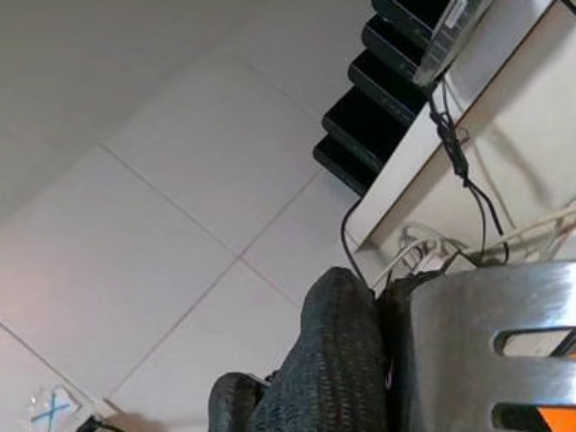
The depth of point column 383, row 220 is 81.9 cm.
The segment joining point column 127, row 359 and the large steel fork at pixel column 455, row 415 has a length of 80.2 cm.
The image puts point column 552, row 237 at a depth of 58.2 cm.
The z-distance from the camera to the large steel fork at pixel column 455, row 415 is 6.2 cm.
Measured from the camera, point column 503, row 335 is 6.3 cm away.
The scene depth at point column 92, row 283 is 83.9 cm.
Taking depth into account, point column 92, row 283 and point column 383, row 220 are 43.0 cm apart.
